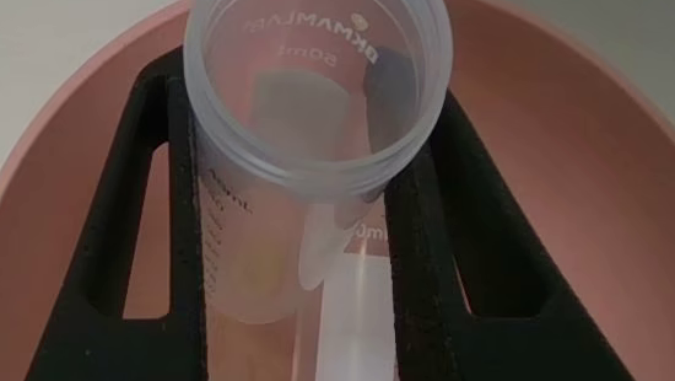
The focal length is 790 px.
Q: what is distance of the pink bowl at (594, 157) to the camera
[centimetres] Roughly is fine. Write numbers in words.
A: eighteen centimetres
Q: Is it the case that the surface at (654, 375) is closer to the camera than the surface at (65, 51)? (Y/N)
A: Y
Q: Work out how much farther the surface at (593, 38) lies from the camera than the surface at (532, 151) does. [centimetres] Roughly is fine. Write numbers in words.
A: seven centimetres
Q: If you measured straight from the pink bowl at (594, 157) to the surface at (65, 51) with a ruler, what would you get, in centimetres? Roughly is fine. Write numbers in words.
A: fifteen centimetres
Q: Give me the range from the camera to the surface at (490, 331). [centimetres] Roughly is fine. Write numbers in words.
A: eight centimetres
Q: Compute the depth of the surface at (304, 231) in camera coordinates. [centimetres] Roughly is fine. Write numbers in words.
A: twelve centimetres
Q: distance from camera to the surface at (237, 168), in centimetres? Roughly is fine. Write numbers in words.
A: ten centimetres
